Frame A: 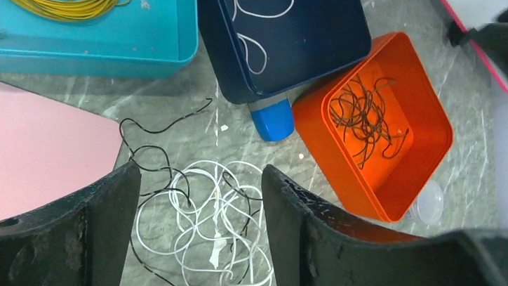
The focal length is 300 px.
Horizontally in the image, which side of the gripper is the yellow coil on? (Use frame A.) Left
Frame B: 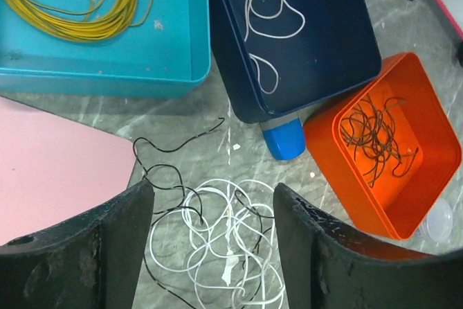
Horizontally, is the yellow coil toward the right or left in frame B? Left
